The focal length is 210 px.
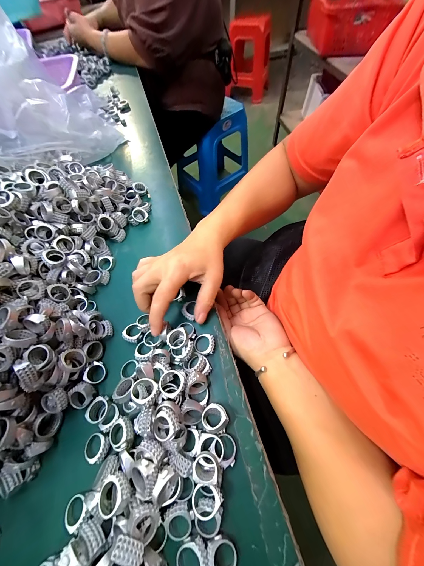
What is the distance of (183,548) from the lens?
16.3cm

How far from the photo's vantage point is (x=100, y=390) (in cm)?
22.9

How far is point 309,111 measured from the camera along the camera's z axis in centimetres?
118.1

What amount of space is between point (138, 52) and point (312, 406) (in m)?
0.902

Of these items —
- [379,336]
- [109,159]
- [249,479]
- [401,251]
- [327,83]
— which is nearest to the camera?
[379,336]

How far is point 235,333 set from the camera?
26.2 cm

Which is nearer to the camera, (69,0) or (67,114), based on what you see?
(67,114)

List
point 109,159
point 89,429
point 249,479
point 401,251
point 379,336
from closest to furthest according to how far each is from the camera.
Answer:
point 379,336 < point 401,251 < point 249,479 < point 89,429 < point 109,159

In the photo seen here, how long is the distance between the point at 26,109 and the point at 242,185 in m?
0.341

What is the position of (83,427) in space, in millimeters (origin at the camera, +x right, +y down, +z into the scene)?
(-133, 149, 212)

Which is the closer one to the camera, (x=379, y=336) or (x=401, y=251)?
(x=379, y=336)

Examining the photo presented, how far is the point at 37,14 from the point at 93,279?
1.123 meters

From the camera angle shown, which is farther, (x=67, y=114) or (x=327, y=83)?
(x=327, y=83)

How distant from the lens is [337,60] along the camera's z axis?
85.5 cm

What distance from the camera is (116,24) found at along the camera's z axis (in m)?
0.628

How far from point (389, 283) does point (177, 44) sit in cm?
83.9

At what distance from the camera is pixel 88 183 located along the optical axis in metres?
0.315

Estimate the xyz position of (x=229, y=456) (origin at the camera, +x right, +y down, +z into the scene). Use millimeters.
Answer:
(16, 158, 188)

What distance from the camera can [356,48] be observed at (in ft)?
2.753

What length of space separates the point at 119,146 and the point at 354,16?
3.595 feet

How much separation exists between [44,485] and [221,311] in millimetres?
250

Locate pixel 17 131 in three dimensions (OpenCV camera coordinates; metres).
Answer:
(-0.303, -0.236, 0.321)

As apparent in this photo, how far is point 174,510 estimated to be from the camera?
0.172m
